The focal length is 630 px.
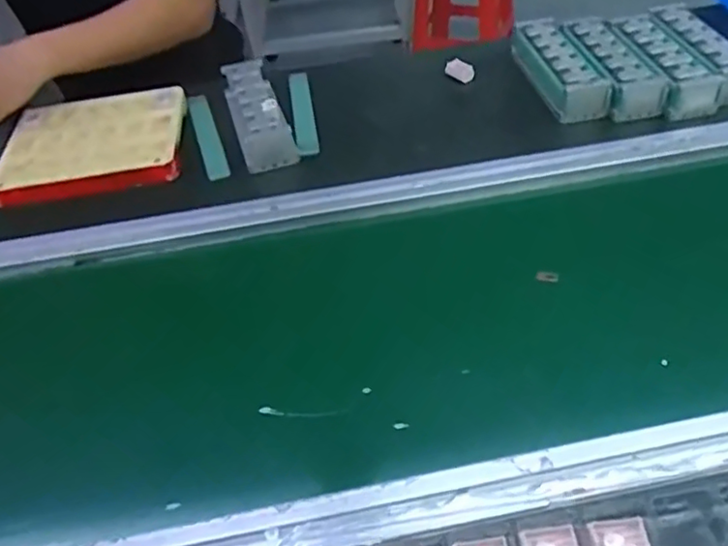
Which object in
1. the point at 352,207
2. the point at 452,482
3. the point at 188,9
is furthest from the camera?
the point at 188,9

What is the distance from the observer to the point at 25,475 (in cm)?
77.9

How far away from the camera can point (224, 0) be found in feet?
7.42

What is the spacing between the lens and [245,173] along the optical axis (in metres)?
0.74

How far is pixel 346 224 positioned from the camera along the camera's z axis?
0.69 meters

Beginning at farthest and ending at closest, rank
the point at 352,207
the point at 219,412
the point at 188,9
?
the point at 188,9, the point at 219,412, the point at 352,207

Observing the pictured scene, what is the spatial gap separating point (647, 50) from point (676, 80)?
74 millimetres

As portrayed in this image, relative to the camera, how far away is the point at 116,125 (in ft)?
2.62

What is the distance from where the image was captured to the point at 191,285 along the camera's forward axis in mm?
734

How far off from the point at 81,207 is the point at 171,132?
139 mm

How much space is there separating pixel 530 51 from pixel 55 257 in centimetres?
60.3

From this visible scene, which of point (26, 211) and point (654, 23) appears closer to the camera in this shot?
point (26, 211)

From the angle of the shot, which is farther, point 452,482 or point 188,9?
point 188,9

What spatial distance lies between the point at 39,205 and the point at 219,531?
463 millimetres

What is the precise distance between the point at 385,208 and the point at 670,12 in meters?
0.50

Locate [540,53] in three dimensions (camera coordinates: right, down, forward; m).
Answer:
(0.222, -0.276, 0.777)

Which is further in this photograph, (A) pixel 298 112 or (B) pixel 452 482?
(A) pixel 298 112

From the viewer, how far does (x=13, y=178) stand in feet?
2.34

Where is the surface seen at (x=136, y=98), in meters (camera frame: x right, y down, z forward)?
(-0.281, -0.218, 0.806)

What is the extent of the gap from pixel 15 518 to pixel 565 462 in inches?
26.59

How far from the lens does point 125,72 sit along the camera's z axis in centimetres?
92.7

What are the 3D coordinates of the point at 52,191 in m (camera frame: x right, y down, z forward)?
(-0.344, -0.091, 0.725)

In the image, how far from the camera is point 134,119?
0.80m
